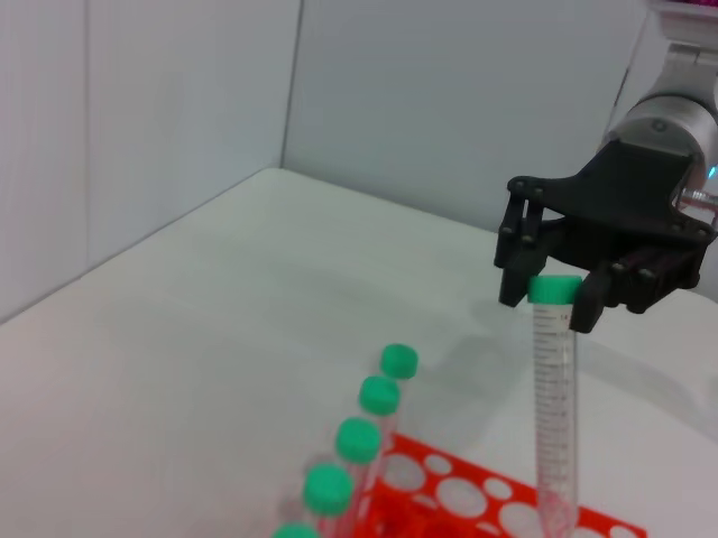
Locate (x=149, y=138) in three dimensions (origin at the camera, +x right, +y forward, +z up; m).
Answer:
(-0.183, 0.623, 0.122)

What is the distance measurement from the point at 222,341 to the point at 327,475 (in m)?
0.28

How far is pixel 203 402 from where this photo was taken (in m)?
0.48

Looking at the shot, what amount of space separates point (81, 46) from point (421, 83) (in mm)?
439

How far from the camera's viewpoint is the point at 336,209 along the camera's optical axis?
82.9 centimetres

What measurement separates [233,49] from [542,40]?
340mm

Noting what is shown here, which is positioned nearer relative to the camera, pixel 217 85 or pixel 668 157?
pixel 668 157

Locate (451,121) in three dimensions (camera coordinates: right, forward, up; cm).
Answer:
(12.2, 84.0, 18.5)

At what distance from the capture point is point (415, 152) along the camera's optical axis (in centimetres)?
87.2

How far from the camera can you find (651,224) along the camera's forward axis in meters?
0.32

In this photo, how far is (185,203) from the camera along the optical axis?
0.72 m

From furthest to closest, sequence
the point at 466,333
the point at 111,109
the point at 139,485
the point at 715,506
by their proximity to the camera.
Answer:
1. the point at 466,333
2. the point at 111,109
3. the point at 715,506
4. the point at 139,485

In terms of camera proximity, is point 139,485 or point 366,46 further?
point 366,46

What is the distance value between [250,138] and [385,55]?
0.633ft

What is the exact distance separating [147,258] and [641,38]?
558 millimetres

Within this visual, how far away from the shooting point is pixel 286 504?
0.42 m

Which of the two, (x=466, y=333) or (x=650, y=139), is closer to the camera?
(x=650, y=139)

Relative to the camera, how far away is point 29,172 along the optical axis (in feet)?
1.62

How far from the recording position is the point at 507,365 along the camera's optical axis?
1.960 ft

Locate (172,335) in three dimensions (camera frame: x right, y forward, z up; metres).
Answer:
(-0.142, 0.544, -0.050)

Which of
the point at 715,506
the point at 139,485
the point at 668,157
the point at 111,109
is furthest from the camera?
the point at 111,109

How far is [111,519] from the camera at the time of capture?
0.39 meters

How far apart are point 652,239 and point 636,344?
1.270ft
